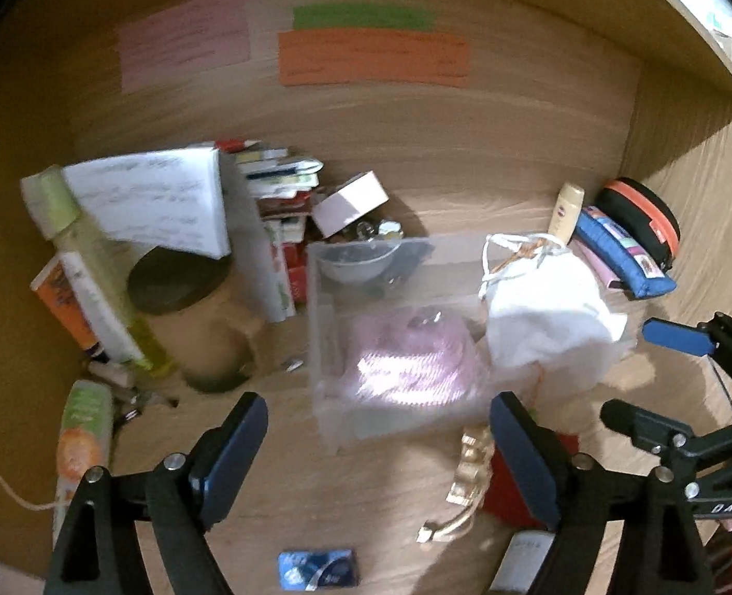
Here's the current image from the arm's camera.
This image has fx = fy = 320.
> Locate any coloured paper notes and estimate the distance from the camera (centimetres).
373,59, 26.3 cm
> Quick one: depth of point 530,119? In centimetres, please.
32.6 cm.
